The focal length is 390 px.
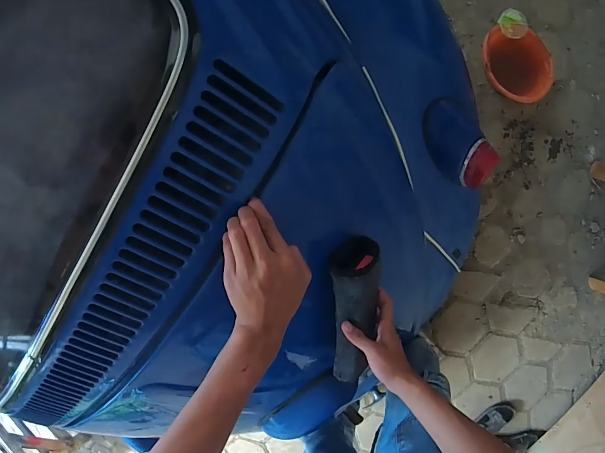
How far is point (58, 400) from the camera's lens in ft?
1.436

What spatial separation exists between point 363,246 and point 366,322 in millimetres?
105

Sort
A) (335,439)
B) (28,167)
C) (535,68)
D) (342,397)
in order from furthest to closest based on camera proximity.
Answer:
(535,68)
(335,439)
(342,397)
(28,167)

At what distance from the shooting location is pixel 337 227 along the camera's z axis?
0.516 meters

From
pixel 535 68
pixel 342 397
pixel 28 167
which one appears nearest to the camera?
pixel 28 167

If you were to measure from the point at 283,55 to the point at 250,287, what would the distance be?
25.5 cm

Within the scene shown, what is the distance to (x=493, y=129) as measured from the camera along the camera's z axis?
3.783 ft

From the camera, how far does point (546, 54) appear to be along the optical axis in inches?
37.85

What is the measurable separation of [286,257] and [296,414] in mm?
445

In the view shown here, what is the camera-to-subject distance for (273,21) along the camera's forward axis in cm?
39.5

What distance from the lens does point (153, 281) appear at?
387mm

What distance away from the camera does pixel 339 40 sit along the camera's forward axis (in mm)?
489

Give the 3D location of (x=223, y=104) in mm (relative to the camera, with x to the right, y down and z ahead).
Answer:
(-75, -120, 361)

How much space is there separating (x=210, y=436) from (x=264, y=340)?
0.114m

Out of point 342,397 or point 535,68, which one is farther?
point 535,68

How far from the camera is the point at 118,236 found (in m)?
0.348

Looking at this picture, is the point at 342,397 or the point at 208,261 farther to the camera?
the point at 342,397

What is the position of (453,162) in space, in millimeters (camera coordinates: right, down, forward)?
(282, -117, 675)

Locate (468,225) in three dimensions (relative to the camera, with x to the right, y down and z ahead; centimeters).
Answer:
(43.0, -0.4, 93.3)

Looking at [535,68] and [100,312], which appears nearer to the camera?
[100,312]

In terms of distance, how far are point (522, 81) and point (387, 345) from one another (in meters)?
0.962

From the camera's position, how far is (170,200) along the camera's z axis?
14.19 inches

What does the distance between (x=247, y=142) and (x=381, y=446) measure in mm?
613
